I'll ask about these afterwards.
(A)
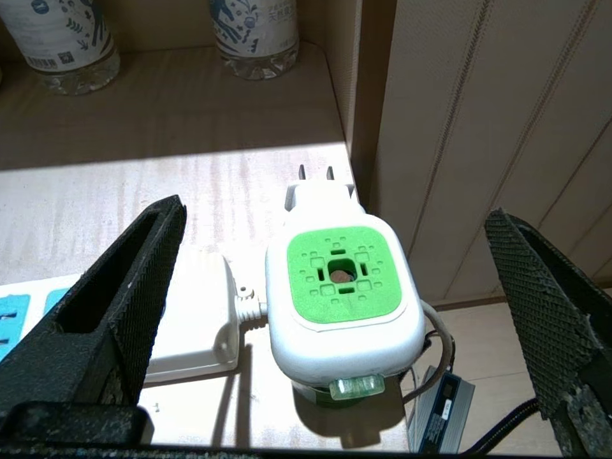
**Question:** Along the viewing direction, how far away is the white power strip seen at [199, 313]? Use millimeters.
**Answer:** 207

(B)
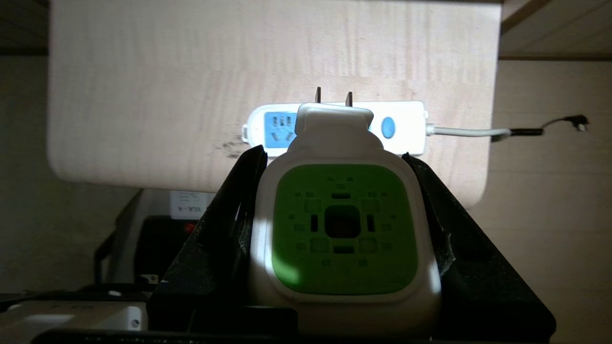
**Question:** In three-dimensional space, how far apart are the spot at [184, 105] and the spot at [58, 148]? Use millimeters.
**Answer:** 176

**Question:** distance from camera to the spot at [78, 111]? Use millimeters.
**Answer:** 386

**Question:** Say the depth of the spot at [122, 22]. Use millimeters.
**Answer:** 390

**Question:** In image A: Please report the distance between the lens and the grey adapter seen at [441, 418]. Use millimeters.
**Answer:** 915

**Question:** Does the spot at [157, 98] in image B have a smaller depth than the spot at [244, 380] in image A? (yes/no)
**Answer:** No.

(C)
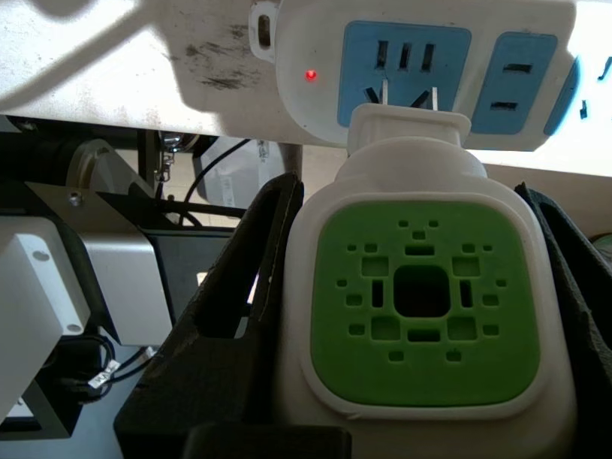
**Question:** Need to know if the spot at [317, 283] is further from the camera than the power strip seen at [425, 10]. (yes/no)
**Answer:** No.

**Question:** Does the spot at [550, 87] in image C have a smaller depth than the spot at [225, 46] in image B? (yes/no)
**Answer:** Yes.

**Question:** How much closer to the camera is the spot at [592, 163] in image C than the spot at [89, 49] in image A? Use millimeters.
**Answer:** 157

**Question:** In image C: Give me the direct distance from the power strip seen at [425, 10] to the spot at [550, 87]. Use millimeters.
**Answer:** 52

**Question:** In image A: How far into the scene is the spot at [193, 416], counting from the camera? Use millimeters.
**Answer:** 204

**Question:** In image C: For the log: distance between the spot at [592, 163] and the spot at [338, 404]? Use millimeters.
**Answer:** 157

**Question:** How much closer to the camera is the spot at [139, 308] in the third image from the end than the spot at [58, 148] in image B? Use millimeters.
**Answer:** 297

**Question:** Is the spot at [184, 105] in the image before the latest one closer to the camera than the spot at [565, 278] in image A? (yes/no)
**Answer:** No.

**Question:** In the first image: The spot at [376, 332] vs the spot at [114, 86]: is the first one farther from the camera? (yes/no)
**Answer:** No.

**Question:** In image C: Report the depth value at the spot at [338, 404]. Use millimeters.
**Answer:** 76

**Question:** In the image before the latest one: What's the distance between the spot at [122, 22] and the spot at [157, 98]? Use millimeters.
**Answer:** 115

